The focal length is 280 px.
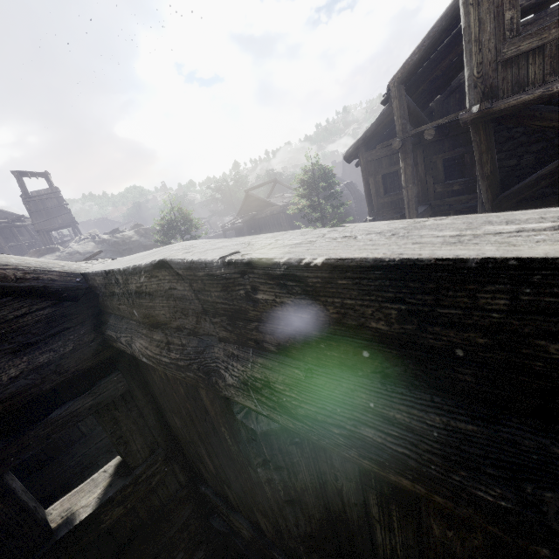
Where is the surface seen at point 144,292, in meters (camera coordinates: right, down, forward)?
(-0.73, 0.07, 1.50)

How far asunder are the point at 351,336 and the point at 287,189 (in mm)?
55013

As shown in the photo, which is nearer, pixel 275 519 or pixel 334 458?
pixel 334 458

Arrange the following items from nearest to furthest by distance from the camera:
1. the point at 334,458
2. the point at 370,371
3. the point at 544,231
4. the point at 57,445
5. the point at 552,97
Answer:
the point at 544,231 < the point at 370,371 < the point at 334,458 < the point at 57,445 < the point at 552,97

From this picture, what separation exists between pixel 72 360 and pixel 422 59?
11051 mm

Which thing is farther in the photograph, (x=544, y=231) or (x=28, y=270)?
(x=28, y=270)

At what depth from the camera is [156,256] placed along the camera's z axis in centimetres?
142

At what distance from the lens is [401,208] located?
12.5 m

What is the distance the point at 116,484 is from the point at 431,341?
3.66 metres

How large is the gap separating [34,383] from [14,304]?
25.4 inches

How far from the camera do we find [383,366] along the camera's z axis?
757mm

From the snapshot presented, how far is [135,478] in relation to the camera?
298 centimetres

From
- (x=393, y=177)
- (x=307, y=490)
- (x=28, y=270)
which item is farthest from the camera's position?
(x=393, y=177)

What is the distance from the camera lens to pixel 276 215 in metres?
31.5

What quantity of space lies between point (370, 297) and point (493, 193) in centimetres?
952

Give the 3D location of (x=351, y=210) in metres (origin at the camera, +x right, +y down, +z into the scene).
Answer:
(9.13, -8.69, 35.41)

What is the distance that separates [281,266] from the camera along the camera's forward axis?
0.81 m

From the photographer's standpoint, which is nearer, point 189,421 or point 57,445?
point 189,421

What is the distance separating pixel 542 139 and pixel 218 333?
10153mm

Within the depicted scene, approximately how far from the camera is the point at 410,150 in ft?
30.6

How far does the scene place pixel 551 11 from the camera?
10703 millimetres

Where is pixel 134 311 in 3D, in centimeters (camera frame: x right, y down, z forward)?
(-94, 21, 180)

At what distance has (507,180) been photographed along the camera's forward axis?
26.2 feet
